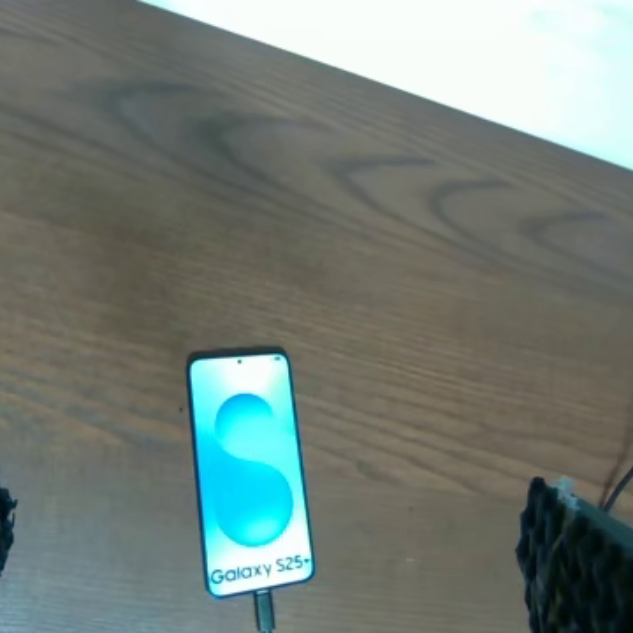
What's the actual width across the phone? Use millimeters.
=> Best guess: 74 millimetres.
Actual length of the phone, please. Use millimeters.
=> Best guess, 162 millimetres.
